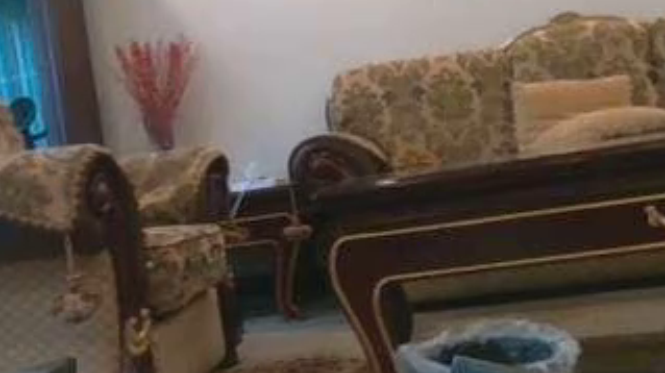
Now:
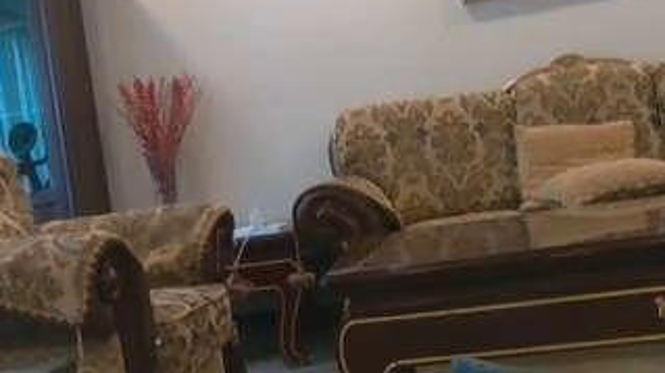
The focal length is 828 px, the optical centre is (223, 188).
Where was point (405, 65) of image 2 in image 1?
[402, 27]
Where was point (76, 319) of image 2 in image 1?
[64, 225]
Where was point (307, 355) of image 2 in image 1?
[304, 309]
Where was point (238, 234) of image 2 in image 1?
[234, 187]
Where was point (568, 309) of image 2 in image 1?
[559, 220]
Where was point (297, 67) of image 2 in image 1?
[294, 30]
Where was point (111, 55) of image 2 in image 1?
[109, 20]
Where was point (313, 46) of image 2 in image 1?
[310, 9]
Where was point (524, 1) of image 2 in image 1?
out of view
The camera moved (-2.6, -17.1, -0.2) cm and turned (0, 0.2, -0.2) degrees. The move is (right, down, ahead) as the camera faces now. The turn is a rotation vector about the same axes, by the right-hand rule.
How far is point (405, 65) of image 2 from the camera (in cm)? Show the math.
Match in image 1: (402, 27)
Lens distortion: small
Without the rotation = (402, 27) rotated by (0, -0.2, 0.2) degrees = (400, 28)
Parallax in y = 28 − 65 = -37 px
Pixels from centre = 28 − 188 = -160 px
Depth = (focal length × move down − pixels from centre × move ahead) ÷ parallax = (828 × (-17.1) − (-160) × (-0.2)) ÷ (-37) = (-14158.8 − 32) ÷ (-37) = -14190.8 ÷ (-37) = 383.5 cm
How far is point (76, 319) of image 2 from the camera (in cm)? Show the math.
Match in image 1: (64, 225)
Lens distortion: small
Without the rotation = (64, 225) rotated by (0, -0.2, 0.2) degrees = (61, 224)
Parallax in y = 224 − 319 = -95 px
Pixels from centre = 224 − 188 = 36 px
Depth = (focal length × move down − pixels from centre × move ahead) ÷ parallax = (828 × (-17.1) − 36 × (-0.2)) ÷ (-95) = (-14158.8 − (-7.2)) ÷ (-95) = -14151.6 ÷ (-95) = 149.0 cm
